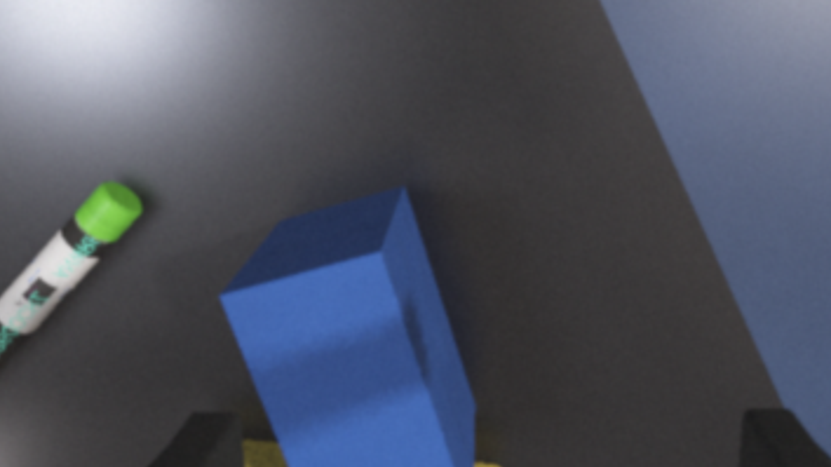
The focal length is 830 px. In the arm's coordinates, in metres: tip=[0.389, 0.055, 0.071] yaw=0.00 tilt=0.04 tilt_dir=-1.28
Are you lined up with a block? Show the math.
Block: at (360, 374)
Spot straight below the gripper: (485, 198)
Offset right in the image: about -0.035 m
Offset up in the image: about -0.030 m
Image right, in the arm's axes = (cos(yaw), sin(yaw)) = (cos(0.00), sin(0.00)) = (1.000, 0.000)
Image up, in the arm's axes = (-sin(yaw), cos(yaw)) = (0.000, 1.000)
Move = offset right * image right + offset up * image up = -0.035 * (1.000, 0.000) + (-0.030) * (0.000, 1.000) = (-0.035, -0.030) m
New position = tip + move = (0.389, 0.055) + (-0.035, -0.030) = (0.354, 0.025) m
Length of the move = sqrt((-0.035)^2 + (-0.030)^2) = 0.046 m
Lined up (within 0.02 m)? 0.046 >= 0.02, so no
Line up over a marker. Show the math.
Marker: at (15, 315)
Spot straight below the gripper: (485, 198)
Offset right in the image: about -0.160 m
Offset up in the image: about -0.035 m
Image right, in the arm's axes = (cos(yaw), sin(yaw)) = (cos(0.00), sin(0.00)) = (1.000, 0.000)
Image up, in the arm's axes = (-sin(yaw), cos(yaw)) = (0.000, 1.000)
Move = offset right * image right + offset up * image up = -0.160 * (1.000, 0.000) + (-0.035) * (0.000, 1.000) = (-0.160, -0.035) m
New position = tip + move = (0.389, 0.055) + (-0.160, -0.035) = (0.229, 0.020) m
Length of the move = sqrt((-0.160)^2 + (-0.035)^2) = 0.164 m
Lined up to begin with (within 0.02 m)? 0.164 >= 0.02, so no
